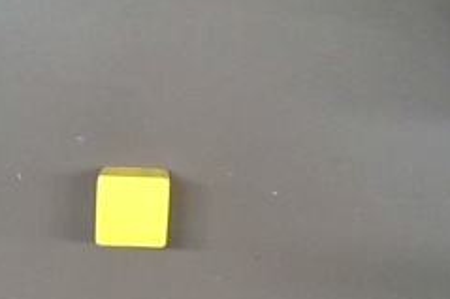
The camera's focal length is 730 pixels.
Would you mind estimating how wide the block located at <132, 209> is?
=> The block located at <132, 209> measures 5.2 centimeters across.
I'd like the distance from the camera to the block located at <132, 209>.
=> The block located at <132, 209> is at a depth of 49.7 centimeters.
